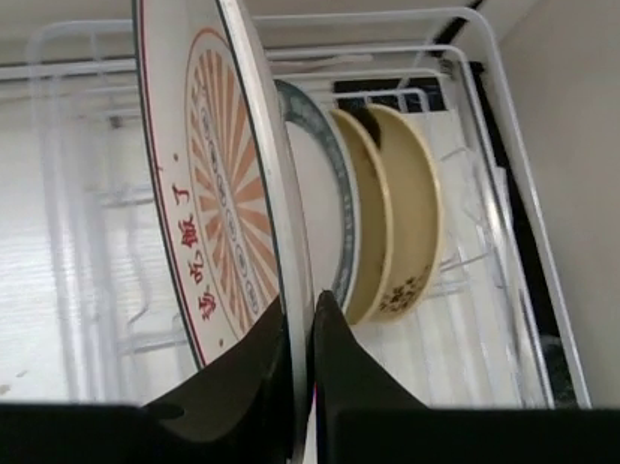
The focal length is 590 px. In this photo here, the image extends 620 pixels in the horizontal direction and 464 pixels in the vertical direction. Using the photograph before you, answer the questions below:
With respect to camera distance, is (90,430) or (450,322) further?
(450,322)

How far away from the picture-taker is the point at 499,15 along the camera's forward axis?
1.670 feet

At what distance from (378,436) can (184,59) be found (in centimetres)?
19.4

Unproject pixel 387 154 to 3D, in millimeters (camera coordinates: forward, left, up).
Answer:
(397, -52, 52)

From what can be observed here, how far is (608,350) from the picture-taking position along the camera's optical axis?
48.0cm

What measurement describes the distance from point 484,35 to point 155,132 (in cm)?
38.1

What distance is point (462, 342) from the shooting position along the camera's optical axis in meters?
0.486

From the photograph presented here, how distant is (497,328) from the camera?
49.6 centimetres

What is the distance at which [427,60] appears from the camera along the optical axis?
543mm

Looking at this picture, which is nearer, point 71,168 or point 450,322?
point 71,168

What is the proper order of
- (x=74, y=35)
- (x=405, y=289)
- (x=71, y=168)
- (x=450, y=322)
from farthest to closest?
(x=450, y=322)
(x=71, y=168)
(x=74, y=35)
(x=405, y=289)

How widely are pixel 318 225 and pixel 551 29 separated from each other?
0.961 ft

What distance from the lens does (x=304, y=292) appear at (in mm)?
116

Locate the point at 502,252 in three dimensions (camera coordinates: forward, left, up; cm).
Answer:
(51.4, -17.1, -1.8)

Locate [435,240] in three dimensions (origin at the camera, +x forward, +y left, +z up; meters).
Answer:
(0.355, -0.076, -0.005)

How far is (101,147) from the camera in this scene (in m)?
0.464

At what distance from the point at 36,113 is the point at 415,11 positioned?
313 millimetres

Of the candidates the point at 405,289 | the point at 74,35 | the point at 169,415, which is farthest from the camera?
the point at 74,35

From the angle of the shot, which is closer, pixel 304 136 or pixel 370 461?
pixel 370 461

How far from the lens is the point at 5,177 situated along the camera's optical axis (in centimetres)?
44.5

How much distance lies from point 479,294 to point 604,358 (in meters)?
0.119

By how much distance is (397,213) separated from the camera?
38.7cm

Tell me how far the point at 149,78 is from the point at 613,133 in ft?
1.182
